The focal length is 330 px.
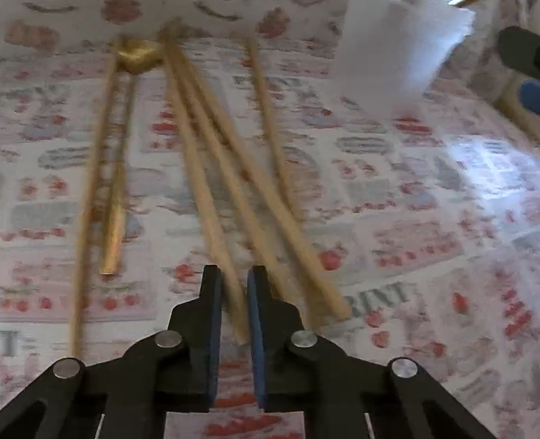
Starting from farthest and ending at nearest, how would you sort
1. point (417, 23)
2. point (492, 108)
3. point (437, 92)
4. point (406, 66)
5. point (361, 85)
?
point (492, 108) → point (437, 92) → point (361, 85) → point (406, 66) → point (417, 23)

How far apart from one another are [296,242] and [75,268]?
0.322 feet

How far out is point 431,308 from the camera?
153 mm

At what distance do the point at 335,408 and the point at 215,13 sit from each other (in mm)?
268

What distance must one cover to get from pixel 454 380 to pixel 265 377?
12.1cm

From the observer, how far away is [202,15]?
22.2 centimetres

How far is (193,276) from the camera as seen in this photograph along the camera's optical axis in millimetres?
134

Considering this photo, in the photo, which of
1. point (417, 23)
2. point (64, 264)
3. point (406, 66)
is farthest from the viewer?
point (406, 66)

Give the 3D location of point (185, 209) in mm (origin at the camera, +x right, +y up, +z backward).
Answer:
(-40, 4, -151)

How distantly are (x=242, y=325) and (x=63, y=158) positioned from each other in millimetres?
125

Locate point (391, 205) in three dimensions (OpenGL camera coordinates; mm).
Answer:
(72, 7, -185)

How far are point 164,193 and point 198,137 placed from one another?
0.044 metres

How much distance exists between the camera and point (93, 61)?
0.648 ft

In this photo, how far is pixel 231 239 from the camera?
0.148 meters

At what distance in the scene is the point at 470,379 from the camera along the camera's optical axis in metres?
0.134

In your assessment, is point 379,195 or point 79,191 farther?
point 379,195

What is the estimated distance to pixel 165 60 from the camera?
210 mm

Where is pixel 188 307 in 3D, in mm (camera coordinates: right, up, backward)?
(-24, -26, -93)

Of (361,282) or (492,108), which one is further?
(492,108)

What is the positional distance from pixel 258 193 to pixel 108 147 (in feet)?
0.279

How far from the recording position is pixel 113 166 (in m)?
0.154

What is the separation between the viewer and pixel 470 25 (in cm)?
17.0

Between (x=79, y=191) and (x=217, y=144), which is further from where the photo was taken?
(x=217, y=144)
